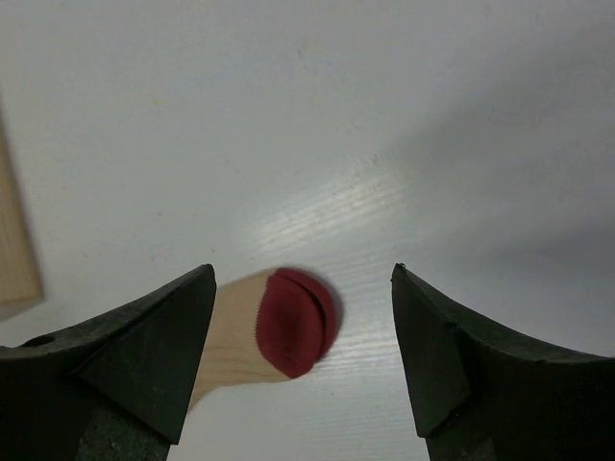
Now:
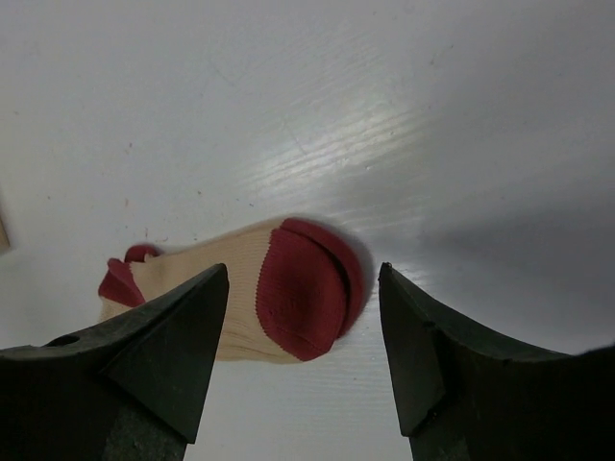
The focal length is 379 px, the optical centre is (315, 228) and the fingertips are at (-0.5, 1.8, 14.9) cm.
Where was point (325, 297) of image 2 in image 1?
[307, 326]
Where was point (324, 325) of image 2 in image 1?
[307, 348]
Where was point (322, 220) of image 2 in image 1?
[305, 268]
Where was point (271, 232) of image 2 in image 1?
[267, 278]
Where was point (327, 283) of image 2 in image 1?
[309, 316]
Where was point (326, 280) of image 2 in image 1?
[308, 313]
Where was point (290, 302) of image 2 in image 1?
[281, 329]
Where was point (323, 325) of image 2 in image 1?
[306, 348]
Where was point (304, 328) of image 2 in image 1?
[291, 351]
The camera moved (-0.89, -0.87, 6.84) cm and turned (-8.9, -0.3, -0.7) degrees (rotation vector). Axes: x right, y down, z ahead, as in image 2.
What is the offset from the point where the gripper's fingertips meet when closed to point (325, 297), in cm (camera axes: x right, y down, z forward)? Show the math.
Match in image 1: (307, 326)
Lens distortion: small
Corrected for the turn = (307, 326) rotated by (8.9, 0.3, 0.7) degrees = (308, 265)
Shift in y = 265 - 297 = -32 px
Pixels from centre = 265 - 228 = 37 px
Depth = (focal length × move down - pixels from centre × move ahead) / shift = (379 × (-0.87) - 37 × 6.84) / (-32) = (-329.73 - 253.08) / (-32) = -582.81 / (-32) = 18.2 cm
Right of the camera = (x - centre x) × depth / focal length = (325 - 315) × 18.2 / 379 = 0.5 cm
Down from the camera = (y - centre y) × depth / focal length = (297 - 228) × 18.2 / 379 = 3.3 cm
From the fingertips = (right, down, depth) - fingertips = (0.5, 3.3, 18.2) - (-0.5, 1.8, 14.9) = (1.0, 1.5, 3.3) cm
Between the fingers? no
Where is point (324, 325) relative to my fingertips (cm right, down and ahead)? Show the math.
Match in image 1: (307, 348)
Lens distortion: small
Corrected for the turn = (307, 348) rotated by (8.9, 0.3, 0.7) degrees = (308, 286)
Shift in y = 286 - 325 = -39 px
Pixels from centre = 286 - 228 = 58 px
Depth = (focal length × move down - pixels from centre × move ahead) / shift = (379 × (-0.87) - 58 × 6.84) / (-39) = (-329.73 - 396.72) / (-39) = -726.45 / (-39) = 18.6 cm
Right of the camera = (x - centre x) × depth / focal length = (324 - 315) × 18.6 / 379 = 0.4 cm
Down from the camera = (y - centre y) × depth / focal length = (325 - 228) × 18.6 / 379 = 4.8 cm
From the fingertips = (right, down, depth) - fingertips = (0.4, 4.8, 18.6) - (-0.5, 1.8, 14.9) = (0.9, 3.0, 3.7) cm
Between the fingers? no
